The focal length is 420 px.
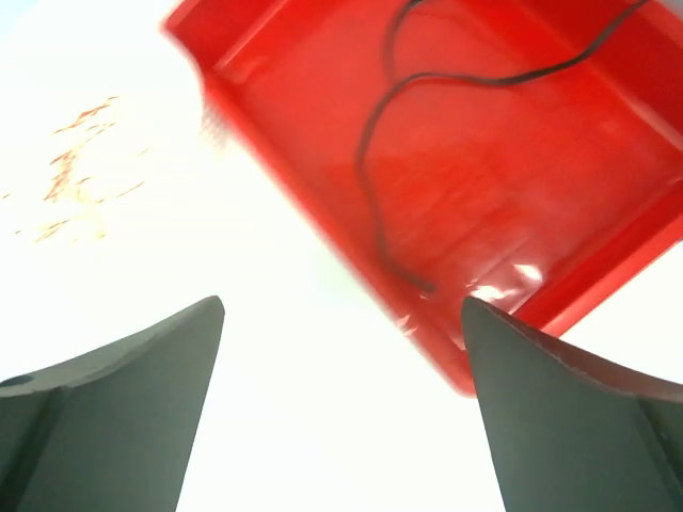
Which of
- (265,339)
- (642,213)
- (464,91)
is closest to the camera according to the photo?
(642,213)

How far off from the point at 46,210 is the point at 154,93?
0.198 m

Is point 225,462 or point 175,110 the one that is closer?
point 225,462

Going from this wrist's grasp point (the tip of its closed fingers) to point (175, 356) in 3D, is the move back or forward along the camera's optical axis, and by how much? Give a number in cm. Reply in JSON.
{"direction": "back", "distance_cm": 3.8}

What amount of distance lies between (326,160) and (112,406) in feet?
1.209

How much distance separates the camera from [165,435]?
106mm

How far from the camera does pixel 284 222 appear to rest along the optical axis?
1.425ft

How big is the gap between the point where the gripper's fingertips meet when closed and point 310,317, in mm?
276

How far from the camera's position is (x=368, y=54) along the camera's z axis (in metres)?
0.424

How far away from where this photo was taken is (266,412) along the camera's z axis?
0.425m

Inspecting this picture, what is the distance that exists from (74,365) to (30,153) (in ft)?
1.754

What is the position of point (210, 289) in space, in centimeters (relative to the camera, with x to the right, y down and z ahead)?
(-14.3, 3.0, 45.0)

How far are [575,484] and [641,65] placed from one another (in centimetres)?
37.7

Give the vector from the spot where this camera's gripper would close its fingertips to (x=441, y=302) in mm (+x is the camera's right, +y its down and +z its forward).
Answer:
(93, 21, 238)

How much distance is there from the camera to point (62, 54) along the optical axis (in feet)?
1.492

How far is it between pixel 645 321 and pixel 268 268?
1.145ft

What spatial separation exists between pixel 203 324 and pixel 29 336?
50.8 cm

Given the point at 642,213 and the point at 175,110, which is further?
the point at 175,110

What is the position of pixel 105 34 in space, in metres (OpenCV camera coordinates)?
(-0.263, -0.251, 0.456)

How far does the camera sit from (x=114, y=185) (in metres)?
0.483

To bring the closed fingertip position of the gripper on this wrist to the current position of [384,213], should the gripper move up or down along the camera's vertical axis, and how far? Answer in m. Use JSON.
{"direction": "up", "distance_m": 0.064}

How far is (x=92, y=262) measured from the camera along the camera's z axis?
0.483 meters

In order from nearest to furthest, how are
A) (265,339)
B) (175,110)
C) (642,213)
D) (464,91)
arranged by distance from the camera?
(642,213)
(464,91)
(265,339)
(175,110)

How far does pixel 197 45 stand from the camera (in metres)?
0.424

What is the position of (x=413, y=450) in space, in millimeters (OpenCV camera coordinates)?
(66, 178, 389)

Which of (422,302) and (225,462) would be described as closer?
(422,302)

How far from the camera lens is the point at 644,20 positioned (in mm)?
306
